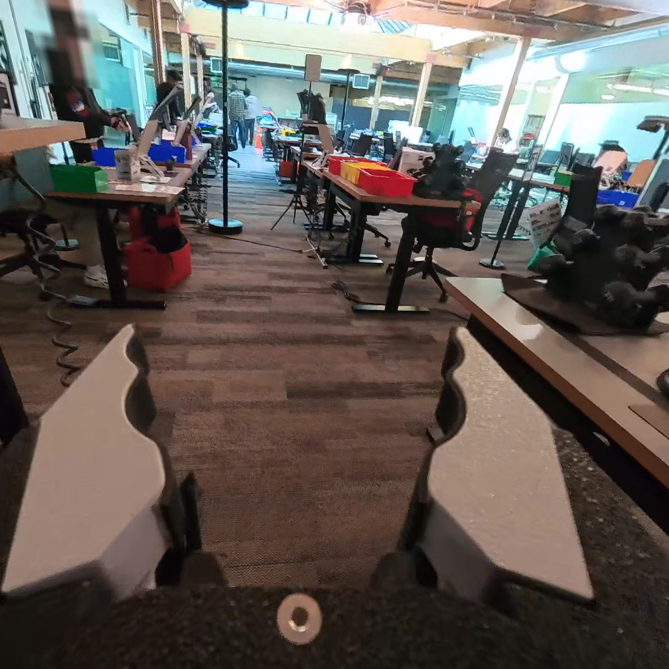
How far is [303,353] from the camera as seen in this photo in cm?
213.3

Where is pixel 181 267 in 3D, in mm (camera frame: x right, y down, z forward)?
(-1128, -485, 2686)

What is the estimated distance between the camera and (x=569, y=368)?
91.0cm

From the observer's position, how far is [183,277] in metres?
2.792

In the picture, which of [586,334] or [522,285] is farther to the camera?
[522,285]

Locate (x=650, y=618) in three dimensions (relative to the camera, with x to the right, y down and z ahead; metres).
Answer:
(0.045, 0.041, 0.056)

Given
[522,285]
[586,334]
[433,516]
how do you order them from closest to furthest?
1. [433,516]
2. [586,334]
3. [522,285]

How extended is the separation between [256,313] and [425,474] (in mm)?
2469

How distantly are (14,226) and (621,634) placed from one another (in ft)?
9.680

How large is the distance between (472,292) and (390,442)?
2.303 ft

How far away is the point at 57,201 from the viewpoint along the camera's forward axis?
2.076m

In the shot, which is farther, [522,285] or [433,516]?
[522,285]

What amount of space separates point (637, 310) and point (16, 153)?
1.499 meters

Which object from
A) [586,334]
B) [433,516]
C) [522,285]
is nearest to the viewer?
[433,516]

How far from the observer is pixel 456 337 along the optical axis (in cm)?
12.6

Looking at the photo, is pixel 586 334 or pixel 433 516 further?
pixel 586 334

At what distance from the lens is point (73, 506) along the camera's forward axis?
6.1 cm

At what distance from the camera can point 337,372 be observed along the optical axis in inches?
79.12

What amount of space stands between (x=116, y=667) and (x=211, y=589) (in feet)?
0.044

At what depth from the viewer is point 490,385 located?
0.336ft

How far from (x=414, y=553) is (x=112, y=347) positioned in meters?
0.096

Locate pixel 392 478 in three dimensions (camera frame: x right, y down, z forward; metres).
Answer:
(0.215, 0.551, 1.431)

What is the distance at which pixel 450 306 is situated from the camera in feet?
9.894
